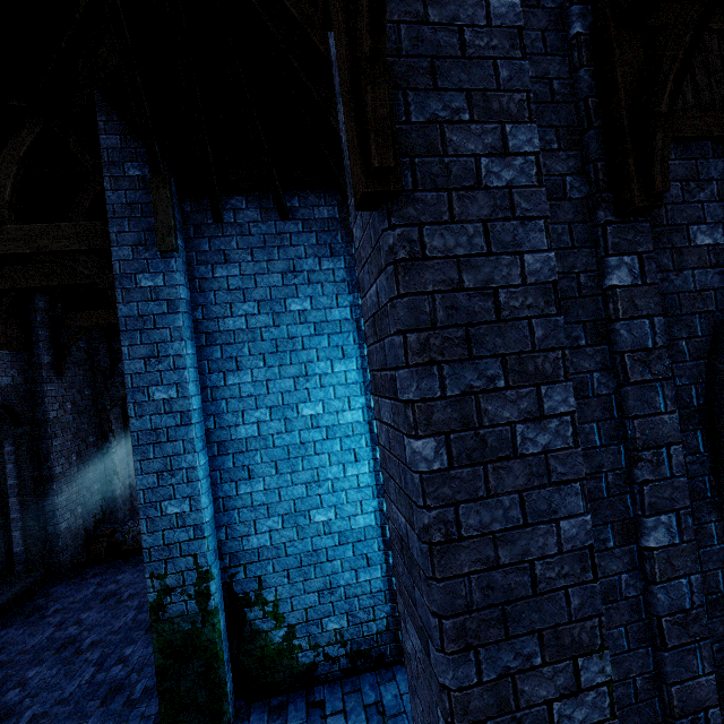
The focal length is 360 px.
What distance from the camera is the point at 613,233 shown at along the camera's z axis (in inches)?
107

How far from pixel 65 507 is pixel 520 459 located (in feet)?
40.3

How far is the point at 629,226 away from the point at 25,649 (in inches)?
440

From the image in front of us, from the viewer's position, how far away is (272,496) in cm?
517

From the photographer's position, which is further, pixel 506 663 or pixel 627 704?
pixel 627 704

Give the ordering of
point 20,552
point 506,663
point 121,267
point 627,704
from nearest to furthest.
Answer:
point 506,663, point 627,704, point 121,267, point 20,552

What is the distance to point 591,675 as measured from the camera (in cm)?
205

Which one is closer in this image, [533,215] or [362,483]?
[533,215]

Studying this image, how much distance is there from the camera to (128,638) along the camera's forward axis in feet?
21.9

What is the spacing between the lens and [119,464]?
12.8m

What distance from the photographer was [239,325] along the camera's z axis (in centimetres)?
521

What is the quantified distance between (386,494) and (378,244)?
6.15ft

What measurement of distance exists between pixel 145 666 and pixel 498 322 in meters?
7.80

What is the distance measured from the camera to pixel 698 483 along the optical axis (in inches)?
111

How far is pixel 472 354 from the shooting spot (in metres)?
2.03

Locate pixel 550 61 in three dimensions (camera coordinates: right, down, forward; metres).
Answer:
(1.44, -2.30, 2.77)

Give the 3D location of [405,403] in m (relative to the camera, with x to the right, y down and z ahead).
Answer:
(0.24, 0.23, 2.01)

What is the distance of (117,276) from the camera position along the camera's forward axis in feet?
15.4

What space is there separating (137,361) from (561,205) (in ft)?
16.3

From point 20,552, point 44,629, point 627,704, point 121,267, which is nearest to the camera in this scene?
point 627,704

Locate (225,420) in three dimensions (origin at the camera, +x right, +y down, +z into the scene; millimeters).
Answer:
(-1927, 824, 5117)

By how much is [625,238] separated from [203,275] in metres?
4.90
